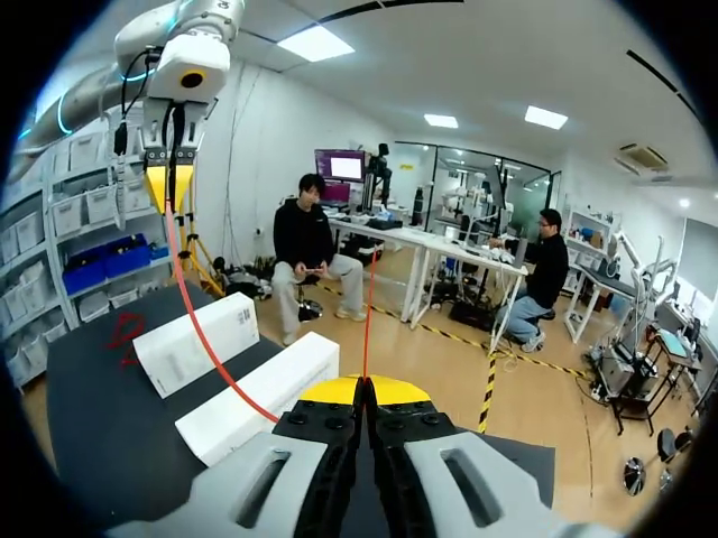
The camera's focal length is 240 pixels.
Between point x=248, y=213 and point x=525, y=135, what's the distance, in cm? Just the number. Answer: 470.2
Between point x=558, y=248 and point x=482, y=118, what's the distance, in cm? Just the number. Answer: 296.4
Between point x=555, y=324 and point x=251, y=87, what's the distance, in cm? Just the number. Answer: 466.5
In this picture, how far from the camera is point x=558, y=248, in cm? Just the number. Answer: 142.2
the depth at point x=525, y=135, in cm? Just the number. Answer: 298.2
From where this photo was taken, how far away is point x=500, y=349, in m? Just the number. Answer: 1.736
